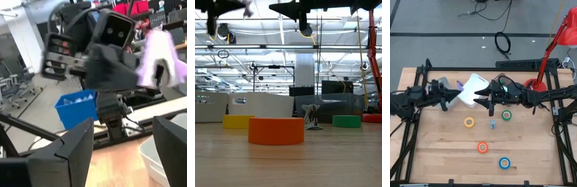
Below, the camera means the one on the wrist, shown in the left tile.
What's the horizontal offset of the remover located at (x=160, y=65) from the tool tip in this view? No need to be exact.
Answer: right: 4 cm
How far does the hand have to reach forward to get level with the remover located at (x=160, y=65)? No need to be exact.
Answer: 5 cm
